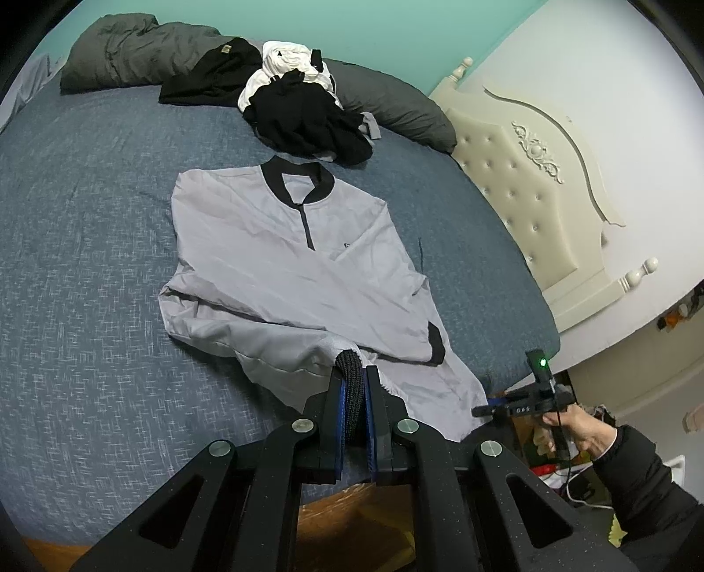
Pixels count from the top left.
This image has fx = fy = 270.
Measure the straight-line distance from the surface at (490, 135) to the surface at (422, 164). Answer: Best guess: 0.454 m.
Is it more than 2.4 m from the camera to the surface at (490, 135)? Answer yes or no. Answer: No
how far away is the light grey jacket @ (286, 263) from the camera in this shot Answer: It's about 0.407 m away.
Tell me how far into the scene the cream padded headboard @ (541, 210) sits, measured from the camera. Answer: 0.912 m or so.
